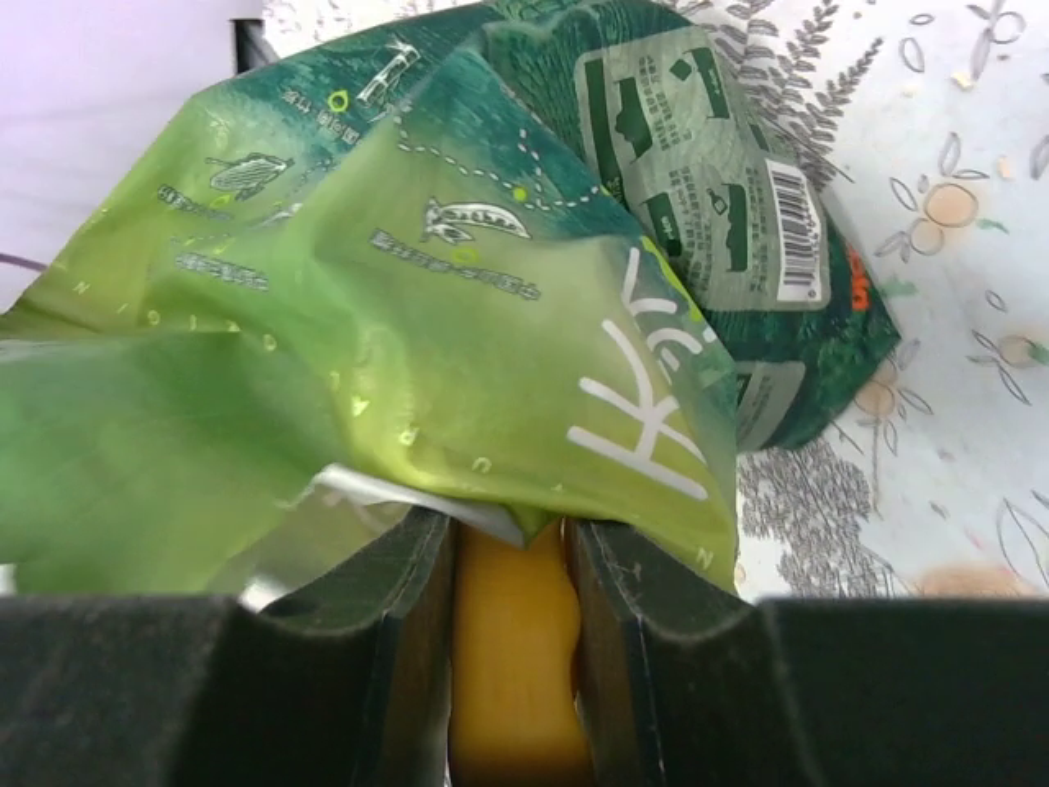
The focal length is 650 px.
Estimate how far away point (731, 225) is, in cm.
15.9
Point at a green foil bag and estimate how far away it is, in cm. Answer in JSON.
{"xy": [366, 263], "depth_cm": 12.4}
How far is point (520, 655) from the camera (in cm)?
9.7
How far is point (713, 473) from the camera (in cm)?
12.2
